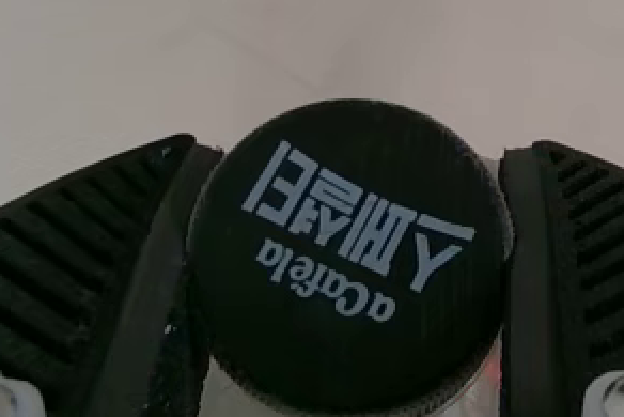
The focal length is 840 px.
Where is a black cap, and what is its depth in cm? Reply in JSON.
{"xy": [347, 236], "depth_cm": 9.8}
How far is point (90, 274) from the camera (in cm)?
9.2
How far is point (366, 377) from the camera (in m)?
0.09
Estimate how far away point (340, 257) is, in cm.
9.6
